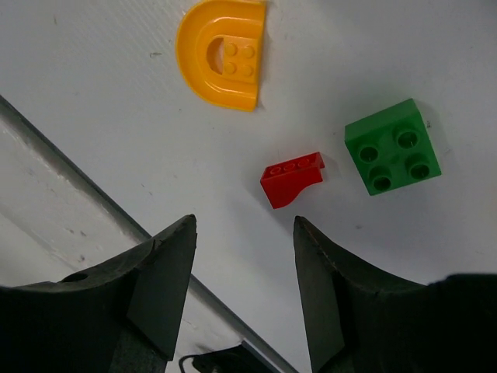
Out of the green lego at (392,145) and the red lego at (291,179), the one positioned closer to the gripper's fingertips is the red lego.
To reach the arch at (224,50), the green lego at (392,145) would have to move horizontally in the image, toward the left.
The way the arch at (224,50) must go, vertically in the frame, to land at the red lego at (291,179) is down.
